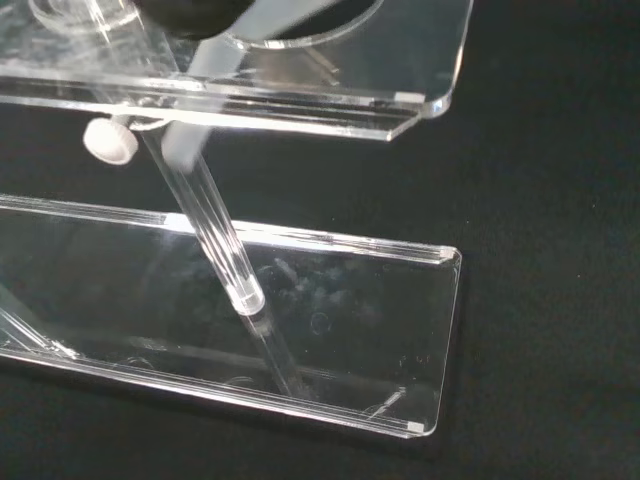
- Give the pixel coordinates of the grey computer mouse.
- I can't tell, because I don't see any grey computer mouse.
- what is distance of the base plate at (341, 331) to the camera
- ~29.5cm
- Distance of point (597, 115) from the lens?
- ~35.2cm
